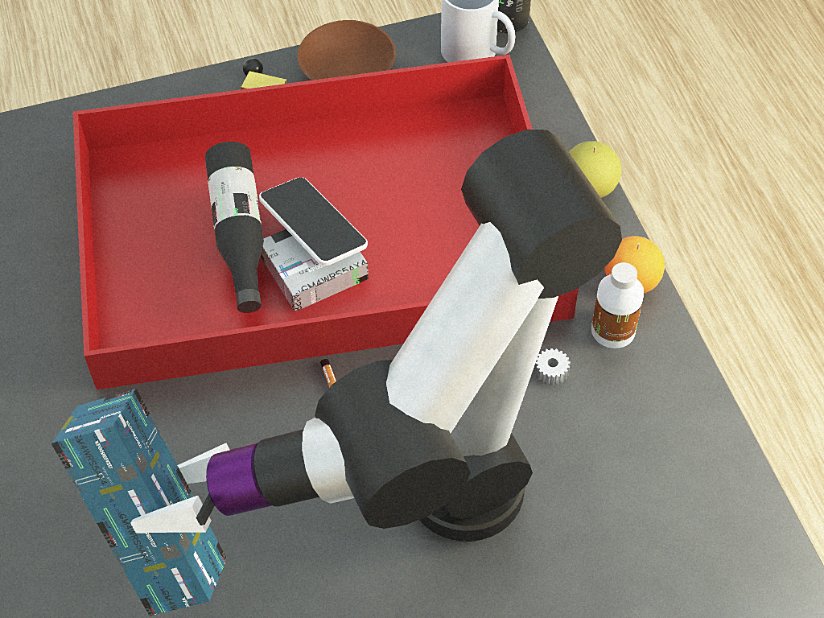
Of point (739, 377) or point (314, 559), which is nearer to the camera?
point (314, 559)

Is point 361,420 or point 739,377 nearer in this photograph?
point 361,420

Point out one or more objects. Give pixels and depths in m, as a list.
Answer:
- bottle (236, 218): 1.735 m
- ball (253, 66): 1.976 m

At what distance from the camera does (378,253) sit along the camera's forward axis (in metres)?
1.809

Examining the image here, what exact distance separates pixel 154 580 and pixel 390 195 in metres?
0.712

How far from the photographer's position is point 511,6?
199.9 cm

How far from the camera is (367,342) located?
171.3 centimetres

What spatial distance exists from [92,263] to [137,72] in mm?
1316

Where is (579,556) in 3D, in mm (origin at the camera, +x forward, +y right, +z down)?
(1561, 189, 279)

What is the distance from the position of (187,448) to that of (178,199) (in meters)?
0.385

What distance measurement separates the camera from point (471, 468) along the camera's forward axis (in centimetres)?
146.7

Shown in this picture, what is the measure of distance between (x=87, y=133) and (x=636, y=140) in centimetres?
134.5

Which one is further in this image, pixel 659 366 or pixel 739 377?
pixel 739 377

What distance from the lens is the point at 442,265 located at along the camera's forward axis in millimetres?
1796

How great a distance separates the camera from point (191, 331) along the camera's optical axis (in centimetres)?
173.9

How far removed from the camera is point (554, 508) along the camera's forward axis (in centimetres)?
159.6

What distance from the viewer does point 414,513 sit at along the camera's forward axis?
1246mm

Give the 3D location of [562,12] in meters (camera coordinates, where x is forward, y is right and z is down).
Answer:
(3.099, 0.336, -0.664)
